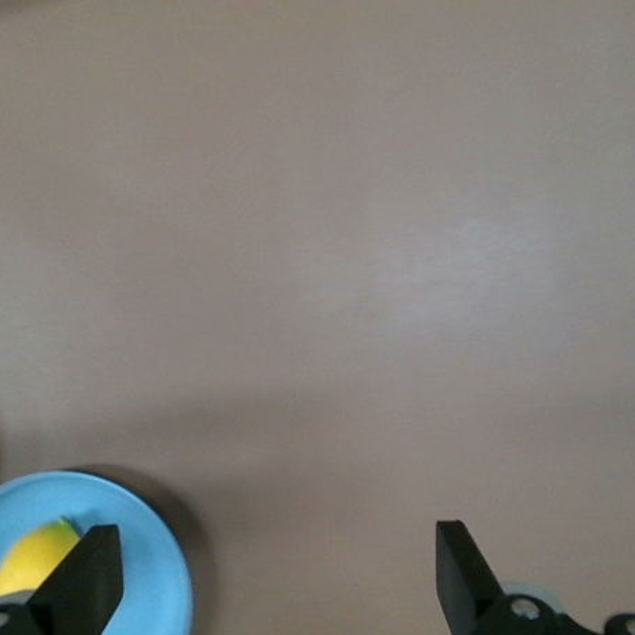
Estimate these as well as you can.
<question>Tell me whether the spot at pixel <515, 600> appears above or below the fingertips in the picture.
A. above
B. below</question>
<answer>B. below</answer>
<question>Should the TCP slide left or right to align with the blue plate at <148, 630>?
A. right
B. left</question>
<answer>B. left</answer>
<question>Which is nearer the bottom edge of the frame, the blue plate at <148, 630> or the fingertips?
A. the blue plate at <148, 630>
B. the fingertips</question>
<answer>A. the blue plate at <148, 630></answer>
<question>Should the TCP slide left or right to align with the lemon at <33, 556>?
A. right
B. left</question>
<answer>B. left</answer>
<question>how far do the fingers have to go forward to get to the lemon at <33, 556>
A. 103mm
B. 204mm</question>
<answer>B. 204mm</answer>
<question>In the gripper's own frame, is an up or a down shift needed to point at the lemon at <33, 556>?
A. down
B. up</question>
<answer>A. down</answer>
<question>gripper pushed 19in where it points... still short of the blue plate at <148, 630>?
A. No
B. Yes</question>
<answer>A. No</answer>
